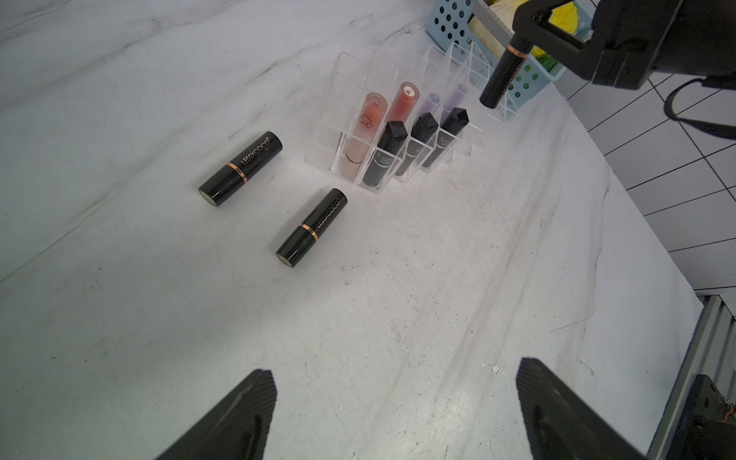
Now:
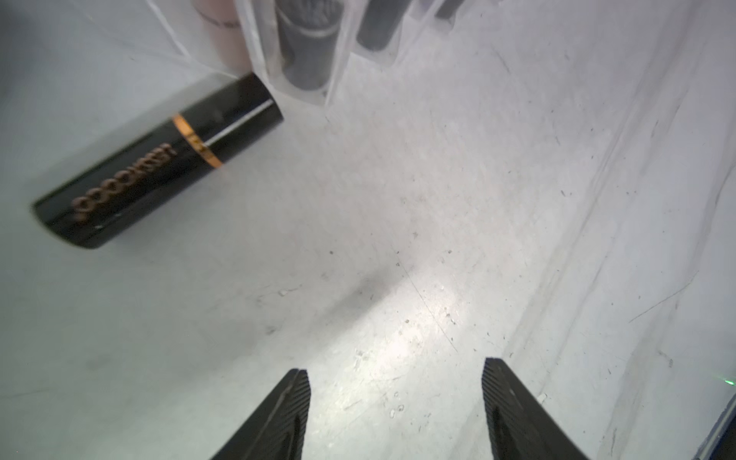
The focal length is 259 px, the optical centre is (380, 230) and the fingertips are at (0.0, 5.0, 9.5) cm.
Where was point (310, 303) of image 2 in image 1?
[365, 274]
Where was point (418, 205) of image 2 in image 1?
[416, 238]
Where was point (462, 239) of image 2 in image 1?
[439, 259]
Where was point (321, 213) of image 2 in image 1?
[372, 235]
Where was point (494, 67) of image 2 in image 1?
[449, 186]
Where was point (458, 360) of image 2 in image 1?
[440, 326]
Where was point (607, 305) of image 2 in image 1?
[531, 316]
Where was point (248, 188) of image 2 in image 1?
[344, 221]
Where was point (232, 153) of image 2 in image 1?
[341, 209]
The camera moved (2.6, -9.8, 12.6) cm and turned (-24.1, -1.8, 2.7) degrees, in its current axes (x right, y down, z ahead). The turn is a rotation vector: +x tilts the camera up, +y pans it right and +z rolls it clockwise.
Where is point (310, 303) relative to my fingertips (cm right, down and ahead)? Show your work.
Match in image 1: (365, 274)
Lens distortion: small
Without the rotation = (365, 274) rotated by (24.1, 1.8, -2.7) degrees = (373, 164)
Disparity in y = 164 - 303 = -139 px
Pixels from centre = 164 - 230 = -66 px
Depth = (focal length * move down - pixels from centre * move ahead) / disparity = (259 * (-9.8) - (-66) * 12.6) / (-139) = (-2538.2 - (-831.6)) / (-139) = -1706.6 / (-139) = 12.3 cm
Right of the camera ~ -3.4 cm
Down from the camera ~ 3.2 cm
Offset = (right, down, depth) - fingertips = (-3.4, 3.2, 12.3) - (0.0, 5.0, 9.5) = (-3.4, -1.8, 2.8) cm
Between the fingers? no
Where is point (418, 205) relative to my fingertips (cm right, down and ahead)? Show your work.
Match in image 1: (416, 238)
Lens distortion: small
Without the rotation = (416, 238) rotated by (24.1, 1.8, -2.7) degrees = (425, 121)
Disparity in y = 121 - 205 = -84 px
Pixels from centre = 121 - 230 = -109 px
Depth = (focal length * move down - pixels from centre * move ahead) / disparity = (259 * (-9.8) - (-109) * 12.6) / (-84) = (-2538.2 - (-1373.4)) / (-84) = -1164.8 / (-84) = 13.9 cm
Right of the camera = (x - centre x) * depth / focal length = (418 - 380) * 13.9 / 259 = 2.0 cm
Down from the camera = (y - centre y) * depth / focal length = (205 - 230) * 13.9 / 259 = -1.3 cm
Offset = (right, down, depth) - fingertips = (2.0, -1.3, 13.9) - (0.0, 5.0, 9.5) = (2.0, -6.3, 4.4) cm
Between the fingers? no
